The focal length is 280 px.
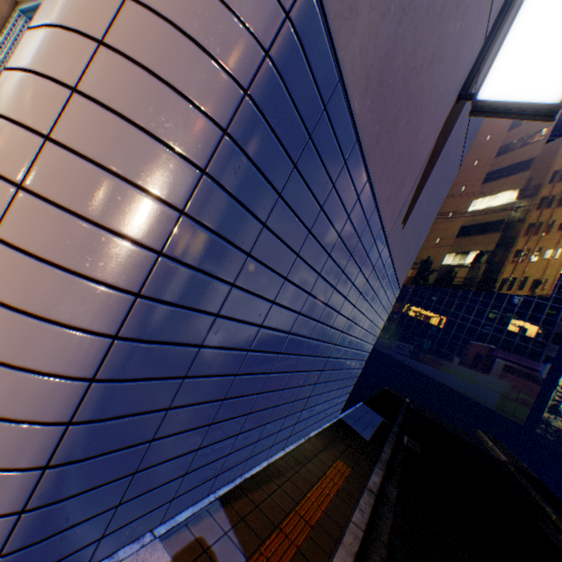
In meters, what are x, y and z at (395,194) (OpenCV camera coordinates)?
(1.99, -1.50, 4.88)

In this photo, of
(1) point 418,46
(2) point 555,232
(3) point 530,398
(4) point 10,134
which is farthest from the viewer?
(3) point 530,398

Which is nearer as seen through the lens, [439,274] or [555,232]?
[555,232]

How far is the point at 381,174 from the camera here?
13.1ft

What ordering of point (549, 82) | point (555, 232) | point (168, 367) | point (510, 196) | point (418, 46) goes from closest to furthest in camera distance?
point (168, 367), point (418, 46), point (549, 82), point (555, 232), point (510, 196)

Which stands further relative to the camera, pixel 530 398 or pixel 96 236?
pixel 530 398

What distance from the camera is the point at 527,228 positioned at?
22469 millimetres

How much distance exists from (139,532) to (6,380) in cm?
214

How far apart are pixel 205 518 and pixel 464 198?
123ft

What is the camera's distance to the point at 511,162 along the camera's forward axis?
27484 mm

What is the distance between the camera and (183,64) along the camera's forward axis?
1.51m

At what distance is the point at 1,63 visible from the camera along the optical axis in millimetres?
3260

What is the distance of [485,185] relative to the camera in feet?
96.4

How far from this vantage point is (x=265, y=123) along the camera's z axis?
1903mm

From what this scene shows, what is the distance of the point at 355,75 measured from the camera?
101 inches

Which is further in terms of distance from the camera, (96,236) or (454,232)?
(454,232)

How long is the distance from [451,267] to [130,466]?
3189 centimetres

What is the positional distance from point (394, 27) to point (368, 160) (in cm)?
123

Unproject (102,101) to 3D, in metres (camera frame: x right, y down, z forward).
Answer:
(-0.91, -0.91, 1.42)

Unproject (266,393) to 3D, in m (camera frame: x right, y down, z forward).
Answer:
(-0.19, 1.48, 3.69)

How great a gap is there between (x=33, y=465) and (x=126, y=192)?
1.61 meters

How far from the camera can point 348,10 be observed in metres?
2.15

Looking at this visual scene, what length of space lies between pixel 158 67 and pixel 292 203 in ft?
4.43
